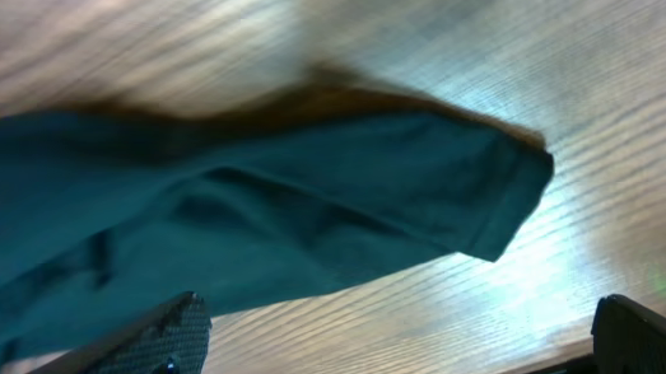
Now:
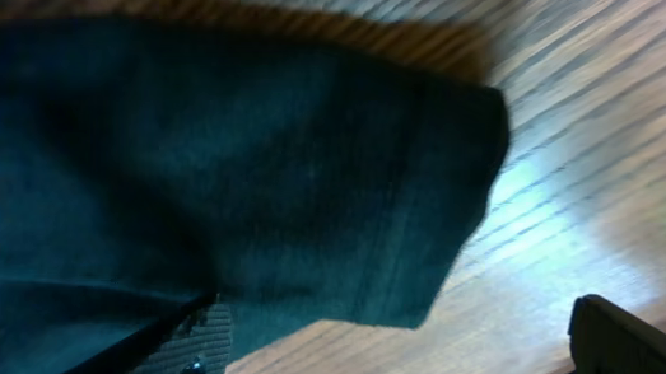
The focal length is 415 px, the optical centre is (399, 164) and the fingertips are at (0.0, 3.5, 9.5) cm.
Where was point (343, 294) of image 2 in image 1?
[468, 234]
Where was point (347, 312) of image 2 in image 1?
[467, 245]
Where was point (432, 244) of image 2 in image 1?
[512, 214]
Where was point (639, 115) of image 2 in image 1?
[611, 178]
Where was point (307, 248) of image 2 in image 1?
[461, 204]
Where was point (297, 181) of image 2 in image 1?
[466, 174]
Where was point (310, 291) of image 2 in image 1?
[453, 230]
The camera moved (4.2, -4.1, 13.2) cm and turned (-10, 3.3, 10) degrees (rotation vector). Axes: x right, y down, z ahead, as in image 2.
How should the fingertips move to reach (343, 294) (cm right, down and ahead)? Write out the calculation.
Match in image 1: (468, 234)
Lens distortion: small
Without the rotation = (468, 234) rotated by (10, -3.3, -10) degrees = (448, 150)
Shift in y = 150 − 294 = -144 px
Pixels from centre = 150 − 164 = -14 px
Depth = (focal length × move down − pixels from centre × move ahead) ÷ shift = (415 × (-4.1) − (-14) × 13.2) ÷ (-144) = (-1701.5 − (-184.8)) ÷ (-144) = -1516.7 ÷ (-144) = 10.5 cm
Right of the camera = (x − centre x) × depth ÷ focal length = (343 − 399) × 10.5 ÷ 415 = -1.4 cm
Down from the camera = (y − centre y) × depth ÷ focal length = (294 − 164) × 10.5 ÷ 415 = 3.3 cm
From the fingertips = (right, down, depth) − fingertips = (-1.4, 3.3, 10.5) − (0.0, 3.5, 9.5) = (-1.4, -0.2, 1.0) cm
Between the fingers? maybe
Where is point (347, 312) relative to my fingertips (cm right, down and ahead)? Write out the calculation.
Match in image 1: (467, 245)
Lens distortion: small
Without the rotation = (467, 245) rotated by (10, -3.3, -10) degrees = (448, 161)
Shift in y = 161 − 312 = -151 px
Pixels from centre = 161 − 164 = -3 px
Depth = (focal length × move down − pixels from centre × move ahead) ÷ shift = (415 × (-4.1) − (-3) × 13.2) ÷ (-151) = (-1701.5 − (-39.6)) ÷ (-151) = -1661.9 ÷ (-151) = 11.0 cm
Right of the camera = (x − centre x) × depth ÷ focal length = (347 − 399) × 11.0 ÷ 415 = -1.4 cm
Down from the camera = (y − centre y) × depth ÷ focal length = (312 − 164) × 11.0 ÷ 415 = 3.9 cm
From the fingertips = (right, down, depth) − fingertips = (-1.4, 3.9, 11.0) − (0.0, 3.5, 9.5) = (-1.4, 0.4, 1.5) cm
Between the fingers? maybe
